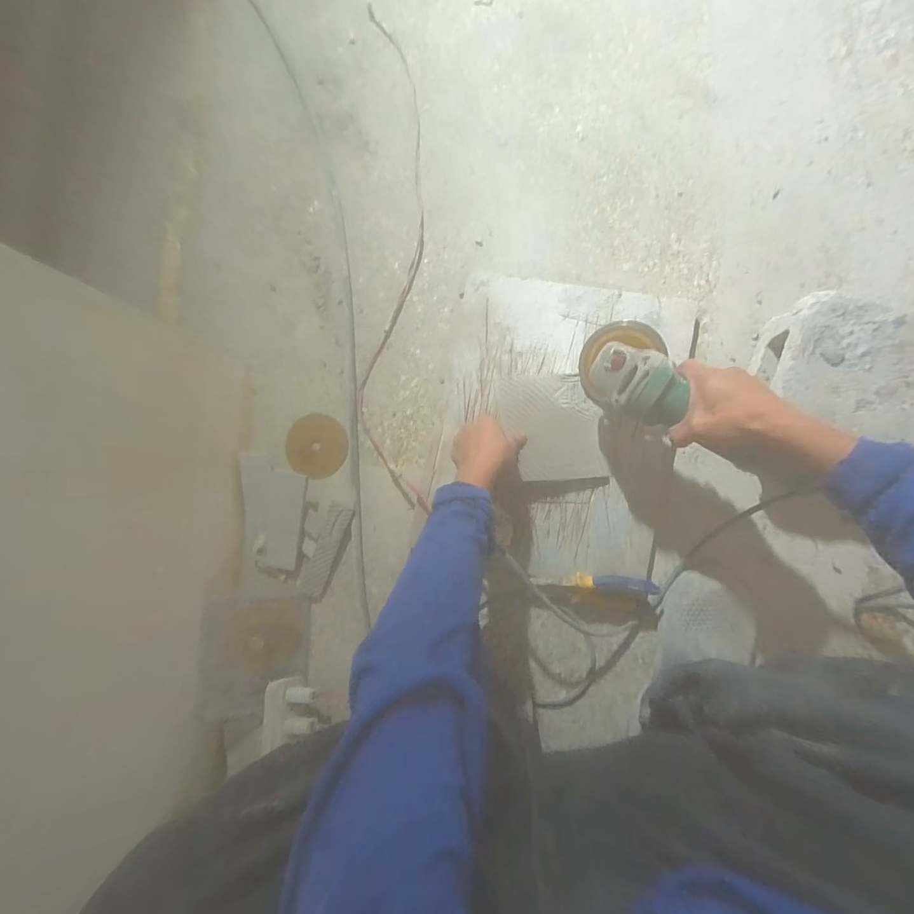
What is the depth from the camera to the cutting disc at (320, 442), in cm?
63.7
